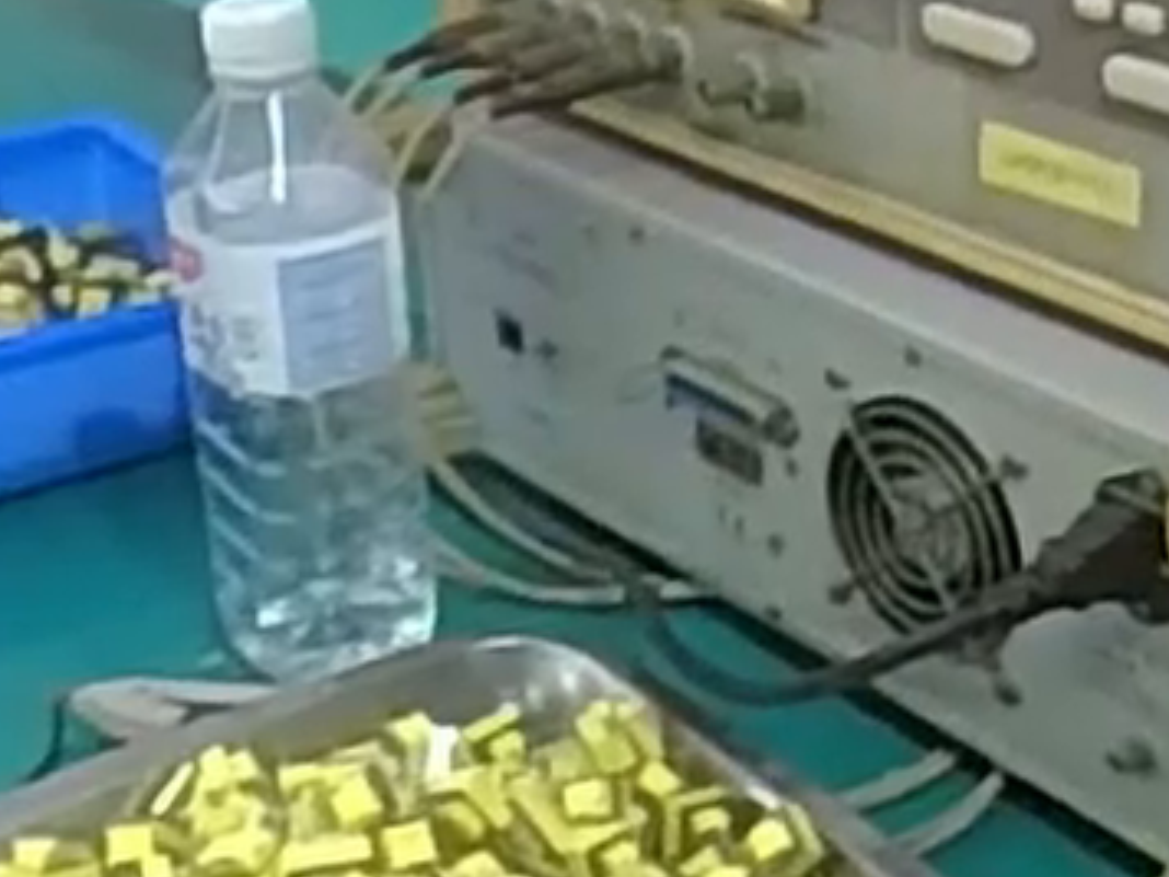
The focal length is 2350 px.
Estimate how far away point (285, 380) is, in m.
0.689
